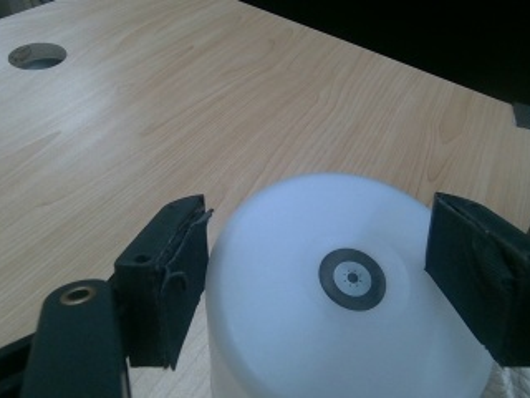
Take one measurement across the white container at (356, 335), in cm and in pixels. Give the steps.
Real size: about 5.6 cm
Edges: (207, 286), (436, 286)
Size in pixels = 436 - 207 = 229 px
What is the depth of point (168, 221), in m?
0.082
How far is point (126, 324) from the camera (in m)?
0.068
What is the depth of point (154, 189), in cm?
26.2
